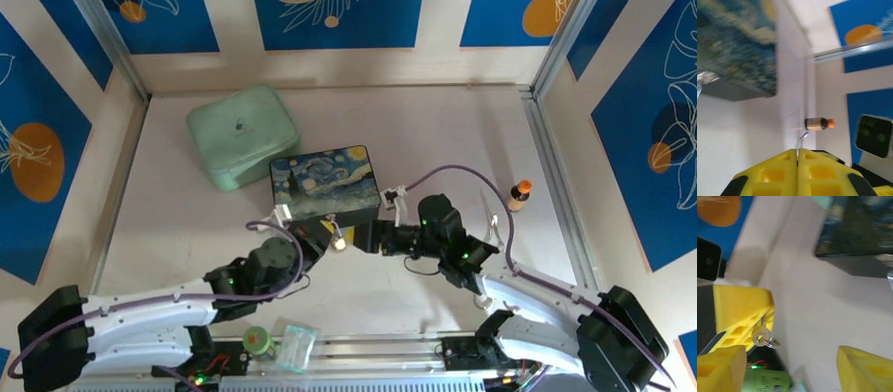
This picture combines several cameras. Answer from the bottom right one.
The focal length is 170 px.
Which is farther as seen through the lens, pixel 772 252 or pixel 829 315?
pixel 772 252

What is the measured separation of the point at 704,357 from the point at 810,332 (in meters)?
0.286

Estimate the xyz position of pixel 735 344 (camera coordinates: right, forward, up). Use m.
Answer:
(-0.044, 0.126, -0.038)

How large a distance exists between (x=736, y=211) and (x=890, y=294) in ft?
1.936

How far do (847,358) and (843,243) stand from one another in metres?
0.170

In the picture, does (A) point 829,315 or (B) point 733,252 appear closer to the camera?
(A) point 829,315

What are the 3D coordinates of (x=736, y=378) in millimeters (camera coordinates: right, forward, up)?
(-27, 77, -39)

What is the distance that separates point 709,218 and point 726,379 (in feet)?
2.144

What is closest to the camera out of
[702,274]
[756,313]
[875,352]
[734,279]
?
[756,313]

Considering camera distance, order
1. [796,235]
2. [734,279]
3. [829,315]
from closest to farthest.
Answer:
[829,315], [796,235], [734,279]

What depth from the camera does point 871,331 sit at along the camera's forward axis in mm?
242

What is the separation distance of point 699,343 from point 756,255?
61.8 centimetres

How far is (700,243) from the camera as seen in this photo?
6.64 inches

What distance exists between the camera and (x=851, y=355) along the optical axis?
0.078 metres

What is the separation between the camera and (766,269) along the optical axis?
67.4 centimetres

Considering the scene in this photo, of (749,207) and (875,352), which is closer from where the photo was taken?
(875,352)

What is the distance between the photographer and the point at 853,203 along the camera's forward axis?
8.73 inches

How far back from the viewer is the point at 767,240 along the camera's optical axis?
693mm

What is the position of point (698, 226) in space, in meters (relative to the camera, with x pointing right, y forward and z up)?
(-0.333, 0.575, 0.233)

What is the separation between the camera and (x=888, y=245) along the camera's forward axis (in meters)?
0.162

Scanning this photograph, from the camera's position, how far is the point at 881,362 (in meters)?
0.073

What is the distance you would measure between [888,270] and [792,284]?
0.930 feet

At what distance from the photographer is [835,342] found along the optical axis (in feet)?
0.945
